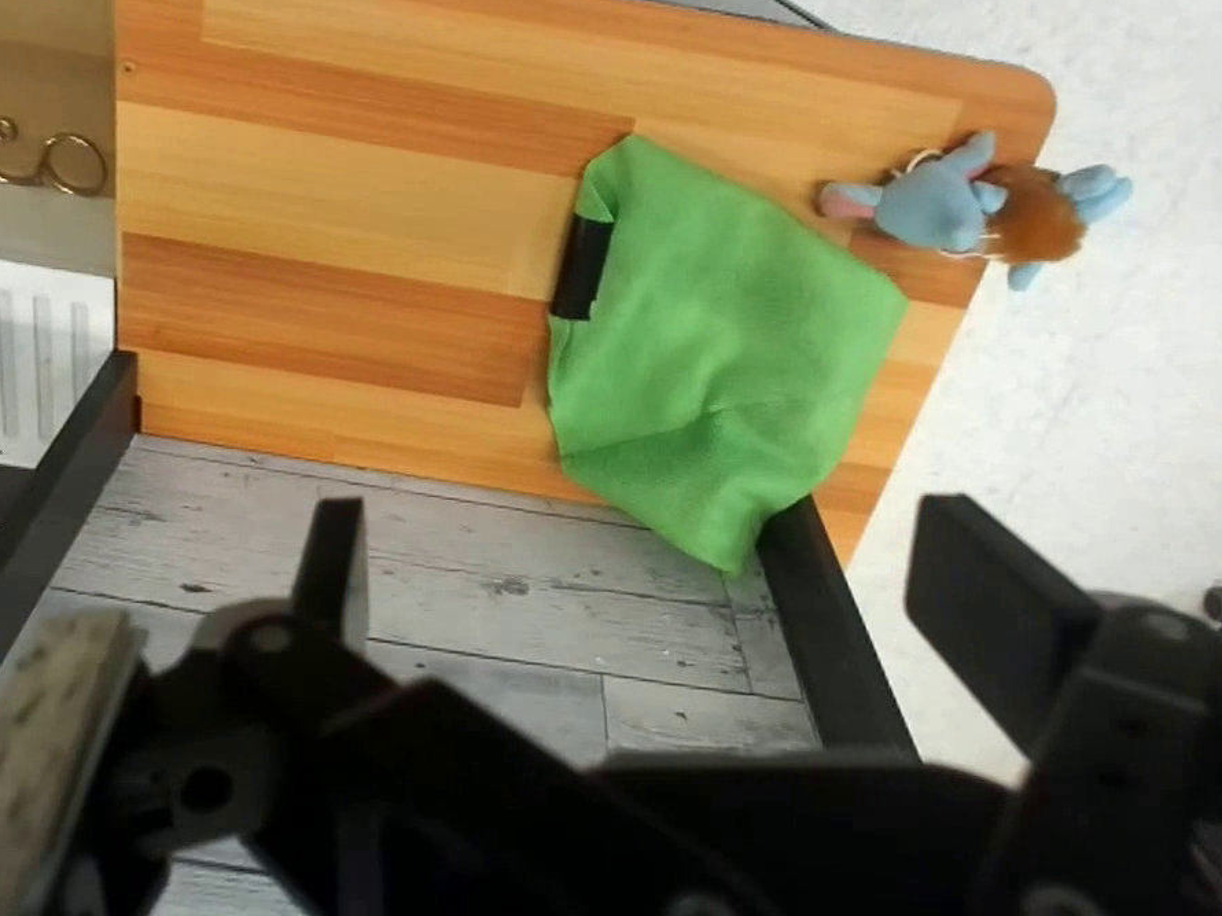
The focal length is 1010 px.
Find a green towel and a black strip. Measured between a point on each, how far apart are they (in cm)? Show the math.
Green towel: pixel (718, 341), depth: about 53.2 cm
Black strip: pixel (581, 268), depth: about 50.0 cm
Offset across the image: about 8.3 cm
Depth offset = 53.2 - 50.0 = 3.2 cm
Total distance = sqrt(offset across the image^2 + depth offset^2) = sqrt(8.3^2 + 3.2^2) = 8.9 cm
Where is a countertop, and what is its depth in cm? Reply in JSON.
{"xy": [342, 203], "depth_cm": 49.4}
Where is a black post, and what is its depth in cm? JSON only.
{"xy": [6, 588], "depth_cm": 41.4}
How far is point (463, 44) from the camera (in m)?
0.456
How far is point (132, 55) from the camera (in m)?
0.459
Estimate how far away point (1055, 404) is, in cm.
127.7
